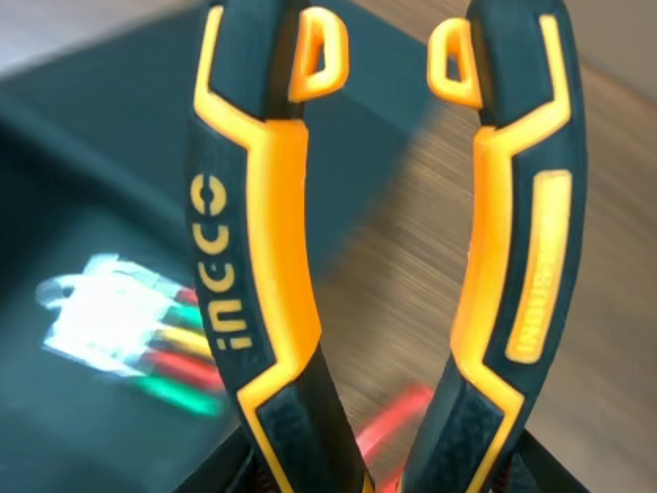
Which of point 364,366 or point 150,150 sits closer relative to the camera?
point 150,150

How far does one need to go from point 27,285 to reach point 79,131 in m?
0.111

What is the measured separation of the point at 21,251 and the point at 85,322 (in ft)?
0.199

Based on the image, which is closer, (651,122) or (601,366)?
(601,366)

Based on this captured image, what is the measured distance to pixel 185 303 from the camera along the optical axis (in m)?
0.334

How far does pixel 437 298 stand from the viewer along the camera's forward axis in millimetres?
349

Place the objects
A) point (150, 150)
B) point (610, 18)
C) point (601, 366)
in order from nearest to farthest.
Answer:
point (150, 150)
point (601, 366)
point (610, 18)

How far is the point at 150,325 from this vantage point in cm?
32.9

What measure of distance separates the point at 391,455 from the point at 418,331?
0.267 ft

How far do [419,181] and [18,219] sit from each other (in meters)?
0.264

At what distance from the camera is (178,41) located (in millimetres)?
365

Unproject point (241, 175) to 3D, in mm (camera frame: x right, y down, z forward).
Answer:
(-9, -8, 59)

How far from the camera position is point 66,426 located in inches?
12.17

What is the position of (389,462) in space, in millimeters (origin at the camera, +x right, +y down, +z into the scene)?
(39, 135, 315)

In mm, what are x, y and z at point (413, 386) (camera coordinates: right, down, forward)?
(57, 92, 330)

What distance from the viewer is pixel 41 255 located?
337 mm

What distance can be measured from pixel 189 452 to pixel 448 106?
304 mm

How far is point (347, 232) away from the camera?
0.987ft

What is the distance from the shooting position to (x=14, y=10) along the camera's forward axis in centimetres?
39.0

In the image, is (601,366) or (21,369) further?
(601,366)

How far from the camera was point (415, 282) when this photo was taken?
35.2 cm

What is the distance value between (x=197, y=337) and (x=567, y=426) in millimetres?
252

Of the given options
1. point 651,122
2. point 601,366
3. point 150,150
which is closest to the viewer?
point 150,150
